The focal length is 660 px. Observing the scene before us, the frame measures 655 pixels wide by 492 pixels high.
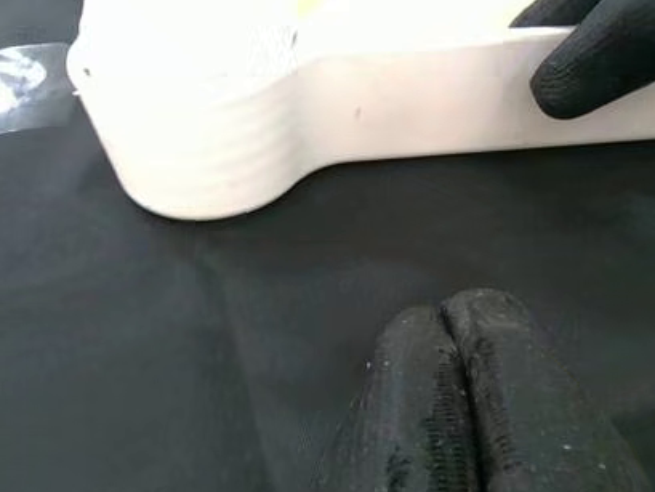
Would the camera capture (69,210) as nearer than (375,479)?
No

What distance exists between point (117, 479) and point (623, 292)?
105 mm

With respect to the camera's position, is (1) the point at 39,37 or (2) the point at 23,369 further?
(1) the point at 39,37

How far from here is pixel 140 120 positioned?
0.16 meters

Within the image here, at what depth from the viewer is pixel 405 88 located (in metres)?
0.17

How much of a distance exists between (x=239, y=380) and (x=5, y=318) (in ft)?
0.17

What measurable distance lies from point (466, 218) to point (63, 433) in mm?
93

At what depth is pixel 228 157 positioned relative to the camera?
16.6cm

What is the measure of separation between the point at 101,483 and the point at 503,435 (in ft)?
0.25

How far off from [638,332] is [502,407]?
0.08m

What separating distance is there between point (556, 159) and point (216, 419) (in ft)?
0.33

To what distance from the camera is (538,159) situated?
158 mm

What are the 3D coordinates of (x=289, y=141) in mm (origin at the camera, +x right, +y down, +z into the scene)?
(-10, -27, 172)

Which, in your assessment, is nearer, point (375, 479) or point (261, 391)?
point (375, 479)

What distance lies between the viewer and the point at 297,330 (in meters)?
0.13

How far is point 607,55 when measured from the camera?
121 mm

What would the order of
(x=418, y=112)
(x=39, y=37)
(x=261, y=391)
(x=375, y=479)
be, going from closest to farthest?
(x=375, y=479) → (x=261, y=391) → (x=418, y=112) → (x=39, y=37)

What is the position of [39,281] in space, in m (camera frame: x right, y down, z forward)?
(-0.062, 0.008, 0.151)

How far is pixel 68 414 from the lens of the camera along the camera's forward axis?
0.12 metres

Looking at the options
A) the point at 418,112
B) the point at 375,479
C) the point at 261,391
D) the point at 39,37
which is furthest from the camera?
the point at 39,37

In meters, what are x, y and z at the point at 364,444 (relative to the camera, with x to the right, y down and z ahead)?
(0.004, 0.019, 0.062)

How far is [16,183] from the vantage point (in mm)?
199

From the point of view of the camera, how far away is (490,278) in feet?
0.46
